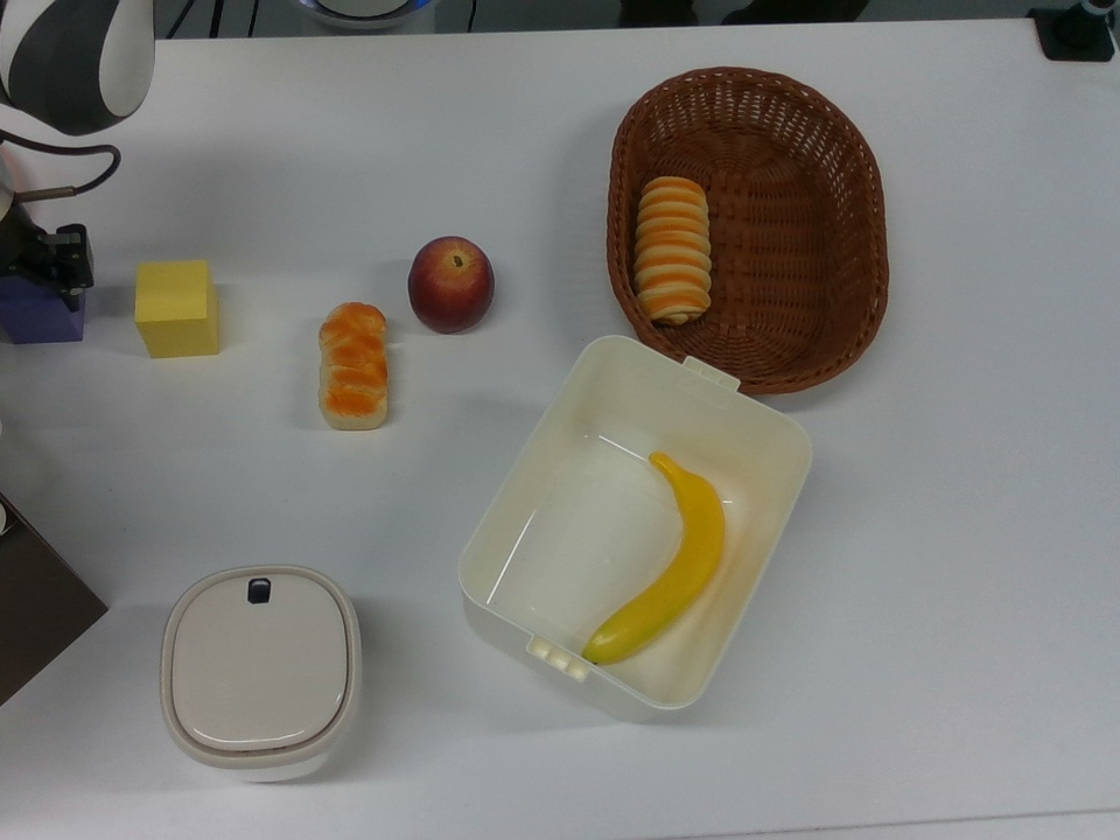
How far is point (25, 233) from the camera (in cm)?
78.8
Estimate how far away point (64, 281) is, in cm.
86.6
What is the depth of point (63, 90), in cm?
63.9
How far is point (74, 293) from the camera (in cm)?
89.2
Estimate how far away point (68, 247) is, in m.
0.827
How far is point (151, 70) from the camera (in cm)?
68.1
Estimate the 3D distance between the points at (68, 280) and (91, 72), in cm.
27.0
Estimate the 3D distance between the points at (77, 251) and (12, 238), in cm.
5.9
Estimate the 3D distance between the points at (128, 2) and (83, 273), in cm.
26.8
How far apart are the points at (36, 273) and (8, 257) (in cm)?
5.4
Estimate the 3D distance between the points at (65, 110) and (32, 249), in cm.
19.0
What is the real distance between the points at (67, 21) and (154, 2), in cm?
7.1
